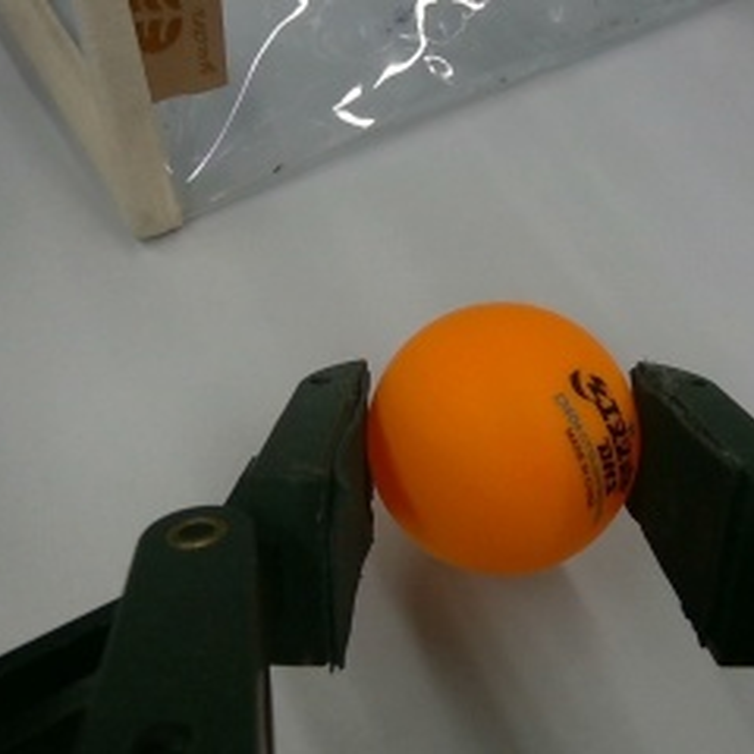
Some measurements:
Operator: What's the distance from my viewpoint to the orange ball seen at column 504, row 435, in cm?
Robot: 7.2
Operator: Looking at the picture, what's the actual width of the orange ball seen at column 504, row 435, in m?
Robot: 0.031
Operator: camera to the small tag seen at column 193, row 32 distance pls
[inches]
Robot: 5.2
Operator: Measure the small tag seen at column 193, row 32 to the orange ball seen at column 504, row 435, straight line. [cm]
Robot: 10.9
